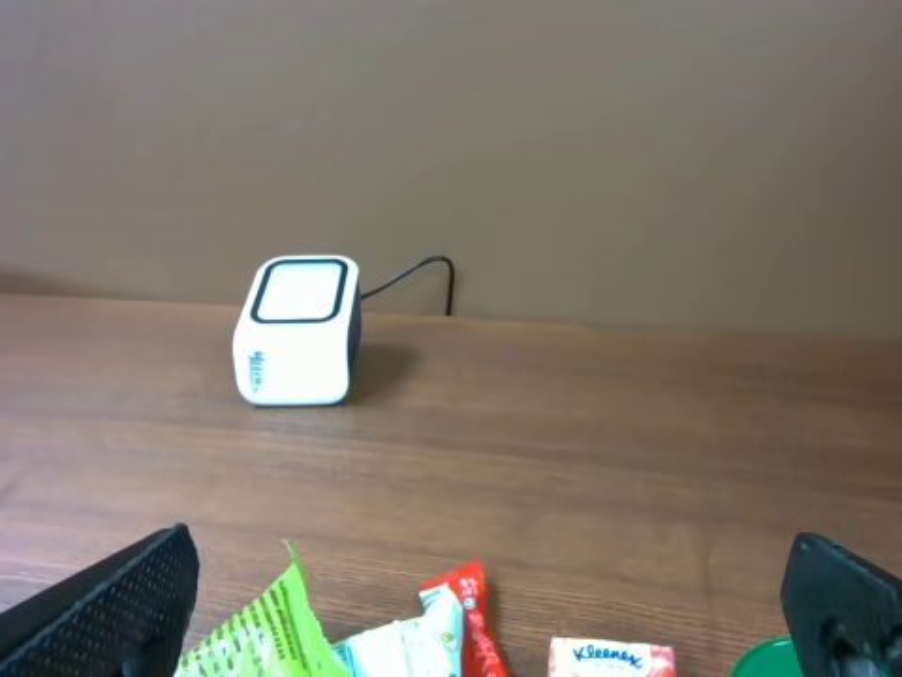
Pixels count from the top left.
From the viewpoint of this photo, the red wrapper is 303 mm away.
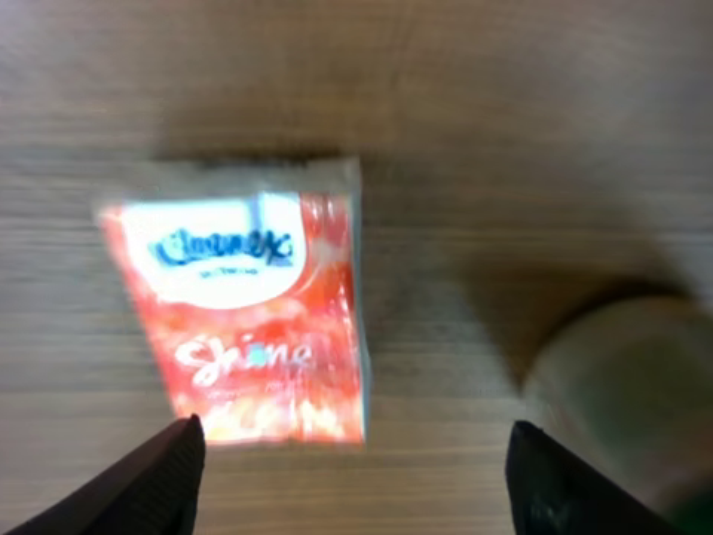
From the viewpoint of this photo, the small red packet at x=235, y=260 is 103 mm away.
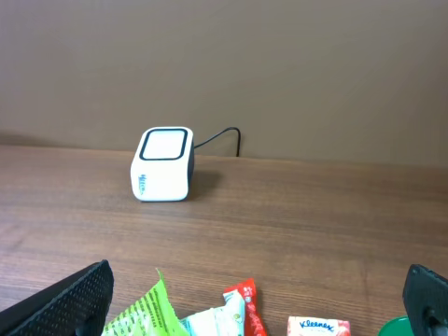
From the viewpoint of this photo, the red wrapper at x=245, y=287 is 303 mm away.
